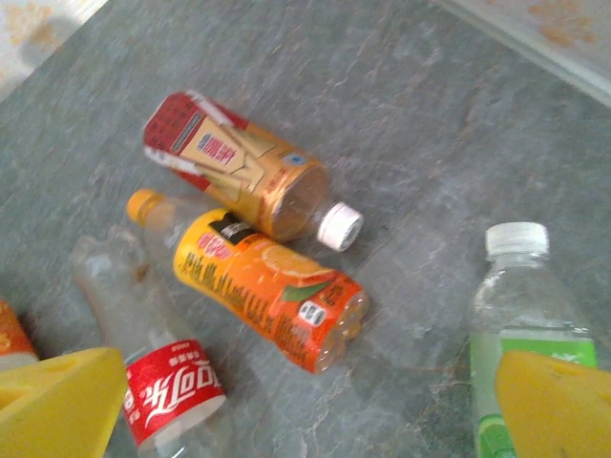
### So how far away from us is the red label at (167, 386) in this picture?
About 23.4 centimetres.

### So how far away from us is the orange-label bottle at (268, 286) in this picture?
About 22.7 centimetres.

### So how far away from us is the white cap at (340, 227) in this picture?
About 24.2 centimetres.

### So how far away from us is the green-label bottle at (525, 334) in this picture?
About 18.5 centimetres.

